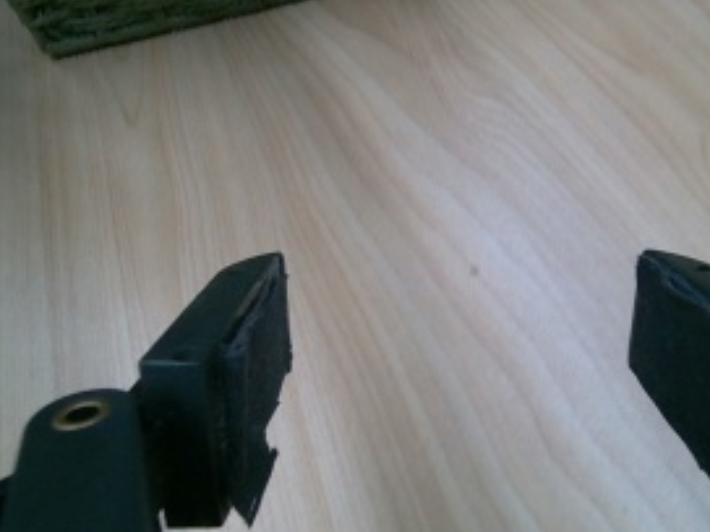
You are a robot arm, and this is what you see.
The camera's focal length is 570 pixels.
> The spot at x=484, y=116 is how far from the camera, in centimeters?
Around 25.0 centimeters.
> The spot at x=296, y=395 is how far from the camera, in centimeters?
Around 19.2 centimeters.
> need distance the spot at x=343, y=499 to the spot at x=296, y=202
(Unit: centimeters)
Around 11.7 centimeters.
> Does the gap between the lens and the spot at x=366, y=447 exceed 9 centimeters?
Yes.
